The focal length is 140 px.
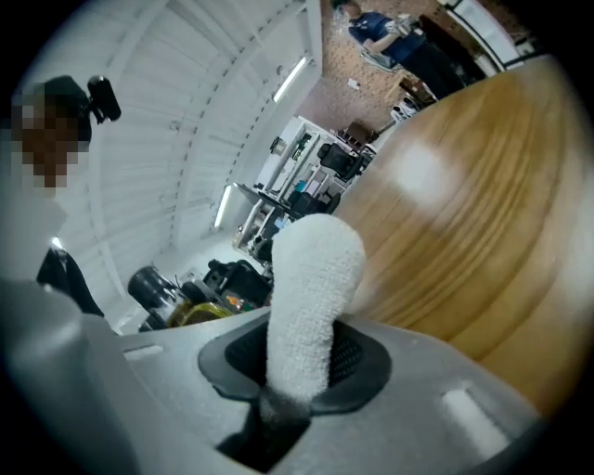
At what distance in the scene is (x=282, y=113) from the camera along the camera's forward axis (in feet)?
9.418

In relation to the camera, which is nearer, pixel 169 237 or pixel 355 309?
pixel 355 309

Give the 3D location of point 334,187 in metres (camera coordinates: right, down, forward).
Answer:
(0.821, -1.194, 3.147)

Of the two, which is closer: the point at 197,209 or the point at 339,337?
the point at 339,337

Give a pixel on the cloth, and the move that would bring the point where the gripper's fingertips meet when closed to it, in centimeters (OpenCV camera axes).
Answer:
(312, 298), offset (1.4, -2.1, -3.5)

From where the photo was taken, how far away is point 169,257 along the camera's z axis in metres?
2.422

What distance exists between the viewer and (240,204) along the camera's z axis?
4.158m

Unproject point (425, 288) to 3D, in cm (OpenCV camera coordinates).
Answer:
(9.9, 3.9, 8.5)

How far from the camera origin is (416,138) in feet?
0.680

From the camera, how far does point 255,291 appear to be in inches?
41.55

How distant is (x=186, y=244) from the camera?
2.965 meters

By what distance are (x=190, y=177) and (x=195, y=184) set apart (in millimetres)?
491

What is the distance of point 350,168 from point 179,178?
3052mm

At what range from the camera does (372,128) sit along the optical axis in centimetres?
359.1

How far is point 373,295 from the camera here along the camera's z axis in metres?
0.136

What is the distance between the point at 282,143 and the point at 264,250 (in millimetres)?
2394

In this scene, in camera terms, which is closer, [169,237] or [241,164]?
[169,237]

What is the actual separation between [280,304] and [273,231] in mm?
3340
